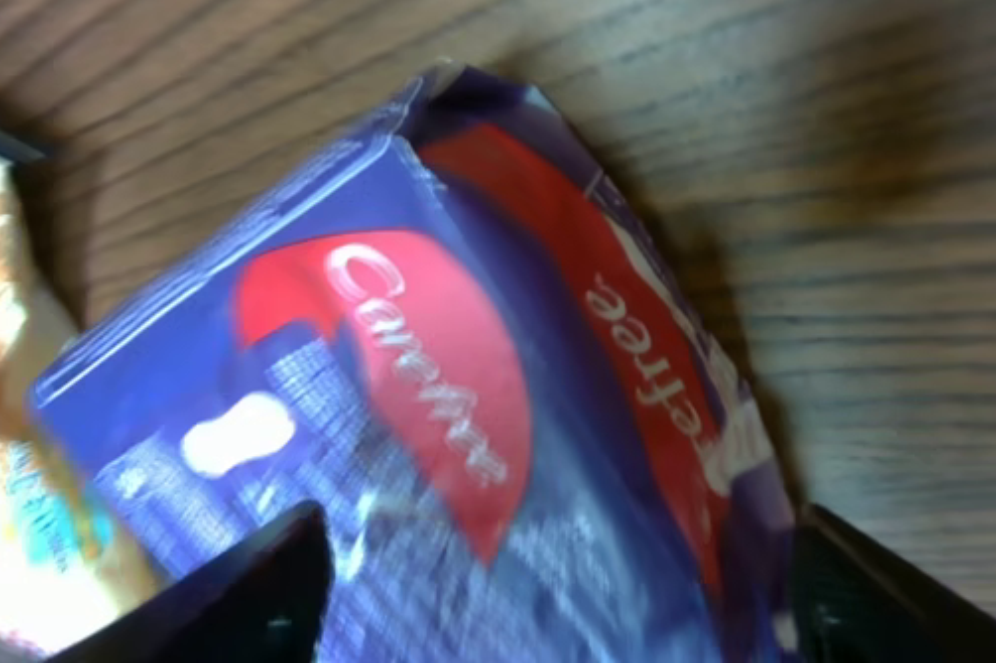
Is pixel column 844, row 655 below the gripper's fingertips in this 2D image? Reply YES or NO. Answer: YES
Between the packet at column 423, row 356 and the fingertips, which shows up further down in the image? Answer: the fingertips
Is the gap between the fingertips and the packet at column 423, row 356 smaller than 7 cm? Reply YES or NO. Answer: YES
